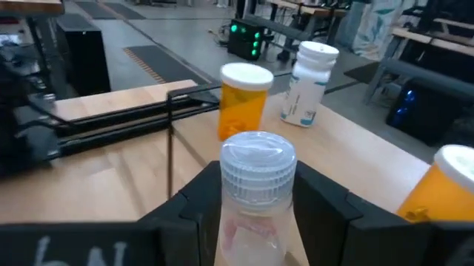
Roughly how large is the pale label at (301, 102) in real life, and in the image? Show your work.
Actual size ≈ 4.7 cm
Edges: (297, 123), (307, 81)
Size in pixels = sqrt((307 - 297)^2 + (123 - 81)^2) = 43 px
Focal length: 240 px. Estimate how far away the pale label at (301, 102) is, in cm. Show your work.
Distance from the camera = focal length * actual size / size in pixels = 240 * 4.7 / 43 = 26.2 cm
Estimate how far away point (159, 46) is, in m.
3.53
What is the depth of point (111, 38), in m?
3.46
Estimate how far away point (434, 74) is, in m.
2.56
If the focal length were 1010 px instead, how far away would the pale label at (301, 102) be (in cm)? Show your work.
Distance from the camera = focal length * actual size / size in pixels = 1010 * 4.7 / 43 = 110.4 cm
